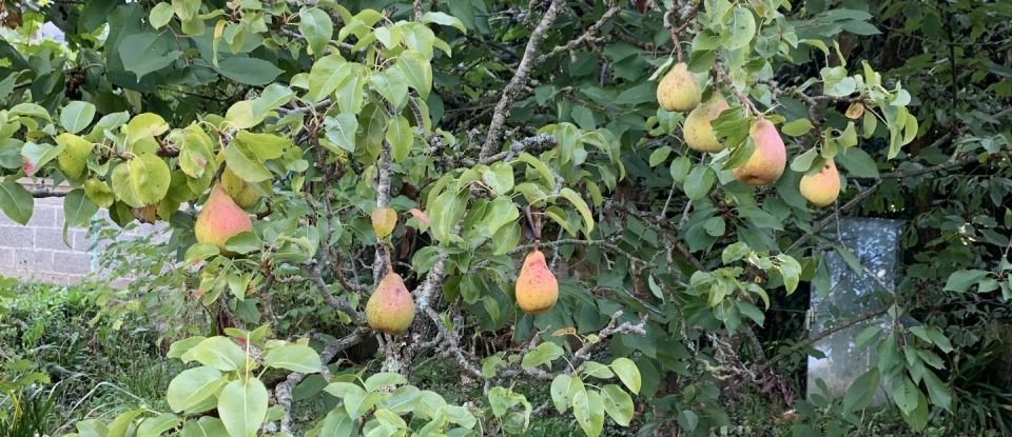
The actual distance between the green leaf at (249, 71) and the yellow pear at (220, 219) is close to 53 cm.
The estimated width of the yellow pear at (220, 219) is 7 cm.
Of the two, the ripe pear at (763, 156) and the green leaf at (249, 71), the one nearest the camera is the ripe pear.
